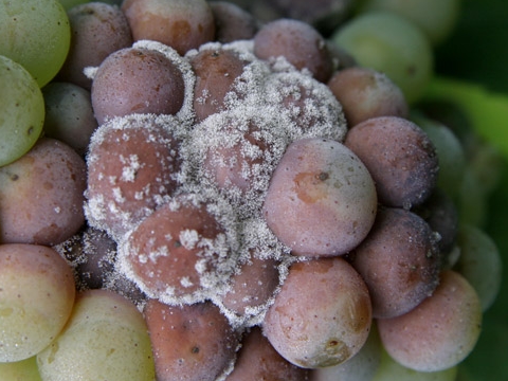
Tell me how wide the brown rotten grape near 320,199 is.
Approx. 1.3 centimetres.
